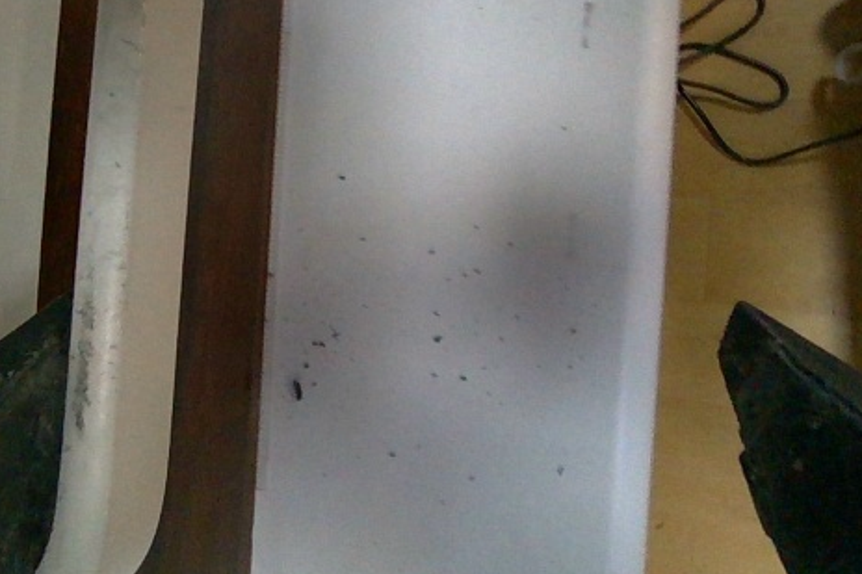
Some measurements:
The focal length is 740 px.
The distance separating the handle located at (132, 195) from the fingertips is 4 centimetres.
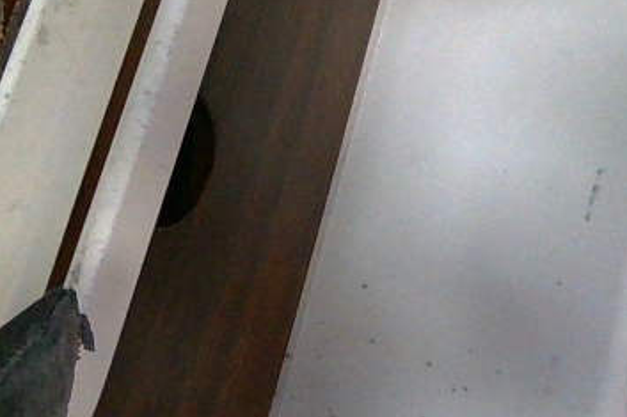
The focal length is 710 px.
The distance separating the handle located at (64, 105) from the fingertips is 9 centimetres.
